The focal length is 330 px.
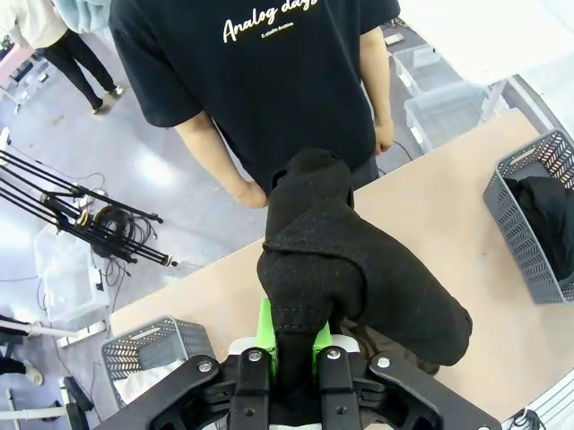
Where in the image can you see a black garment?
(359, 268)

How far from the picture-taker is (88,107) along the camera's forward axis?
2519 mm

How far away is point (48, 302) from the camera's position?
1.752 m

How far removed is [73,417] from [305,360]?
232.7 cm

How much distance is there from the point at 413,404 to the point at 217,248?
65.74 inches

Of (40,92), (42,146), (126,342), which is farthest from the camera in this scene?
(40,92)

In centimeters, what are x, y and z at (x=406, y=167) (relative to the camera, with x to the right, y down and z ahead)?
(26.6, -10.8, 67.4)

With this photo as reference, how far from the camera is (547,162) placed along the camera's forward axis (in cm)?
56.6

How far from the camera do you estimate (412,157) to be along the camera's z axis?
1.618 m

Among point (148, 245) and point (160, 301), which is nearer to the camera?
point (160, 301)

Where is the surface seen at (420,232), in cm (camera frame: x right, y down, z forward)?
(27.4, 3.1, 62.4)

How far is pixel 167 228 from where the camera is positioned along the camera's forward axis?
1.835m

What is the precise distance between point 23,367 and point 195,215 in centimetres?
178.1

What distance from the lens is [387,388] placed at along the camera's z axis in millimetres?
91

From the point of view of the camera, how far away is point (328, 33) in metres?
0.447

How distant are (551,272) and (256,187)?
650 mm

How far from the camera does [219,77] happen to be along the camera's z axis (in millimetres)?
449

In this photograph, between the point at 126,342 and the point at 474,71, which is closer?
the point at 126,342
